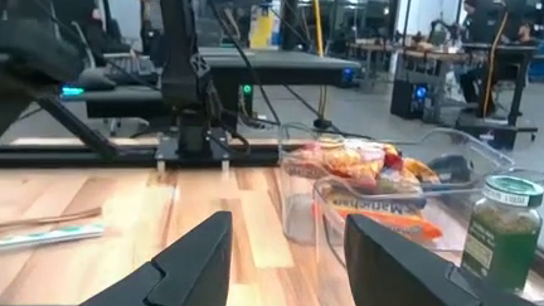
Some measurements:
Q1. Is the green lid at column 514, row 192 to the left of the fingers? Reply YES or NO.
A1. NO.

Q2. Which lateral direction should the end effector move to get clear of the spice jar at column 505, row 218?
A2. left

